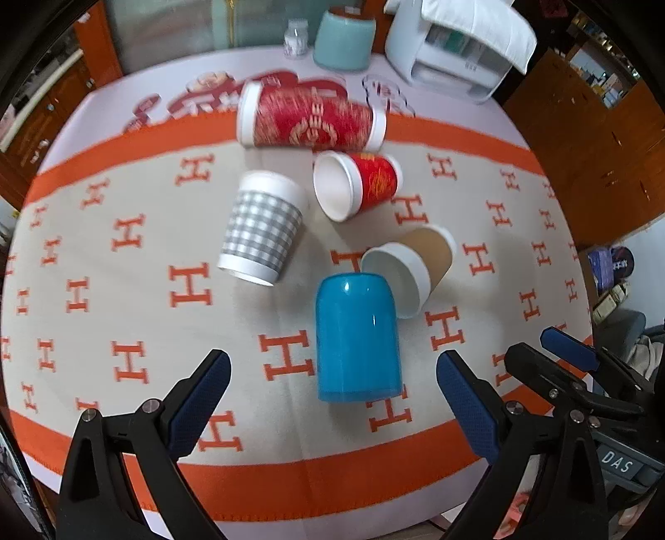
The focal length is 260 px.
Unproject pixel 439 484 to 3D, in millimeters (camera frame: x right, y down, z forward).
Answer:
(128, 240, 209)

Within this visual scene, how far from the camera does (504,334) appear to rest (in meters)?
0.275

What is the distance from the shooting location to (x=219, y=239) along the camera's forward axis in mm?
247

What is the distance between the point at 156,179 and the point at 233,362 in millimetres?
247

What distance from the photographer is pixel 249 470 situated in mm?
189

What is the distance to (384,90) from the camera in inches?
14.77

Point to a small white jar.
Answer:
[296, 40]

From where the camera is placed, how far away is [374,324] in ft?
0.632

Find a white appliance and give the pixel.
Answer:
(457,54)

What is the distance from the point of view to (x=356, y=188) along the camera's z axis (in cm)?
22.1

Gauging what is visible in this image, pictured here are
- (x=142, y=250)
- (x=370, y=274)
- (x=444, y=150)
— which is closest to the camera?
(x=370, y=274)

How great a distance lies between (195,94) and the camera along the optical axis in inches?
12.13

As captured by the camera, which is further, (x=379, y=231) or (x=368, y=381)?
(x=379, y=231)

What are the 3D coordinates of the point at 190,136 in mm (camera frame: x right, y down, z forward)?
(-198, -205, 278)

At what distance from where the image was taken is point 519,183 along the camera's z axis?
1.219ft

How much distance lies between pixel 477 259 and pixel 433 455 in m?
0.249

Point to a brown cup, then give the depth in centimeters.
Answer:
(415, 266), 19.6 centimeters

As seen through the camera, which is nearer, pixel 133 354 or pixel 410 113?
pixel 133 354

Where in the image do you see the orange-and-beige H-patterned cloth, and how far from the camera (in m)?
(124, 299), 0.210 m

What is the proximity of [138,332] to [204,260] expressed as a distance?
0.107 metres

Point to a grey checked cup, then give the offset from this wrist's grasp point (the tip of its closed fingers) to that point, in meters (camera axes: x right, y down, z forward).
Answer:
[261,226], offset (-0.055, -0.078, 0.064)

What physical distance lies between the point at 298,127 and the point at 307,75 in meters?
0.238

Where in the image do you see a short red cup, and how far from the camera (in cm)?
[361,182], 22.3 cm
